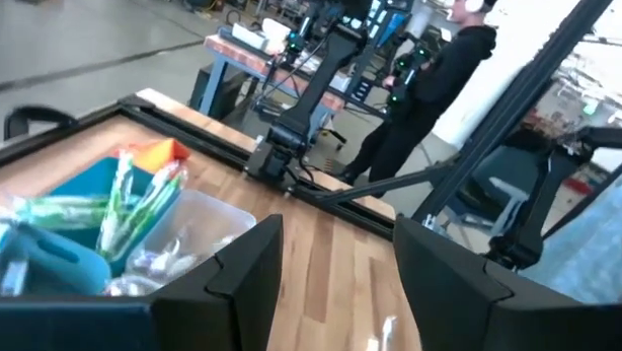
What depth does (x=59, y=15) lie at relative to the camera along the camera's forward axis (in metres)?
3.190

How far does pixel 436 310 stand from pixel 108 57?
11.828ft

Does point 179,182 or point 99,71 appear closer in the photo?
point 179,182

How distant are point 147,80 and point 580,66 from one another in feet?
17.414

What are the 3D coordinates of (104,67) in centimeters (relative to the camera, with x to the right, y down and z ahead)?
(-175.6, -91.9, 276.0)

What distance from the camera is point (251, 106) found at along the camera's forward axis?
9.460 ft

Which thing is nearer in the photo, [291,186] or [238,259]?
[238,259]

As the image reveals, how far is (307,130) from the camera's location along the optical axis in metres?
0.713

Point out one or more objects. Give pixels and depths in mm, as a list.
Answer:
- person [439,85]: 1717 mm

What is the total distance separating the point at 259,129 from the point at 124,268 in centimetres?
250.8

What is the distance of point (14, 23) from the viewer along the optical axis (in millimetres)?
2684

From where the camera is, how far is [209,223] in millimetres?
549

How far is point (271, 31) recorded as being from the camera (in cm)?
210.3

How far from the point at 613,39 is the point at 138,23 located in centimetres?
597.7

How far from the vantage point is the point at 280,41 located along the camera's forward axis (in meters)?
2.073

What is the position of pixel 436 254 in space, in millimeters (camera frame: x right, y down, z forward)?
(29, 18, 77)

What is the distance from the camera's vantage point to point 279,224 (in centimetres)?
9.8
